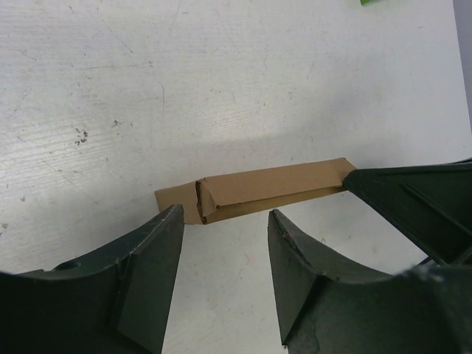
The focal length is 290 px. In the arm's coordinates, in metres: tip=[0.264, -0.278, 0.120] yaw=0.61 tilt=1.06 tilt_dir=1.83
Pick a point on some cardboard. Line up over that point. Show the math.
Cardboard: pixel (210, 199)
Where the gripper would land: (214, 212)
Offset right in the picture ≈ -0.003 m
Offset up in the picture ≈ 0.007 m
Picture right, in the arm's axes = (cos(yaw), sin(yaw)) = (cos(0.61), sin(0.61)) = (0.820, 0.573)
Picture up, in the arm's axes = (-sin(yaw), cos(yaw)) = (-0.573, 0.820)
Move = offset right × picture right + offset up × picture up = -0.003 × (0.820, 0.573) + 0.007 × (-0.573, 0.820) = (-0.006, 0.004) m
New position = tip + move = (0.264, -0.278) + (-0.006, 0.004) = (0.258, -0.274) m
Length of the move = √((-0.006)² + 0.004²) = 0.007 m
Lined up before the move (within 0.02 m)? 0.007 < 0.02, so yes
